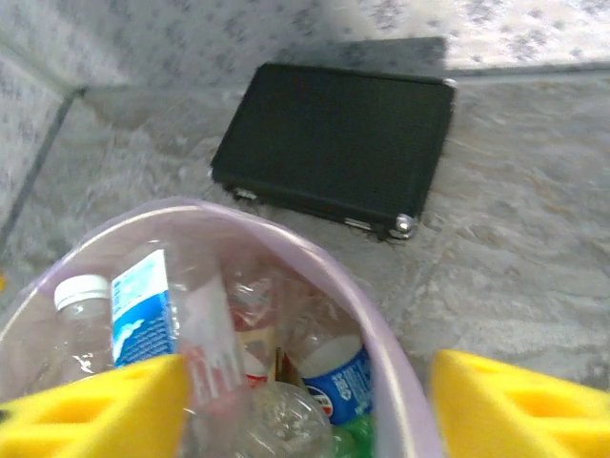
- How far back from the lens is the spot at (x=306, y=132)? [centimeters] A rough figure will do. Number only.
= 50
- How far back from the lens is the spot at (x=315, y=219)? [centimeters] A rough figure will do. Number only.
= 52
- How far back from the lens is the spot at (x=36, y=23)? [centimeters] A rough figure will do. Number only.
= 66
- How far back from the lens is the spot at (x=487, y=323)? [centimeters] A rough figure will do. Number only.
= 41
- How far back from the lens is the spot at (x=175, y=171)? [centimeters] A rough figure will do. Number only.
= 64
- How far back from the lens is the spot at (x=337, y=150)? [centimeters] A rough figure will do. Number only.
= 47
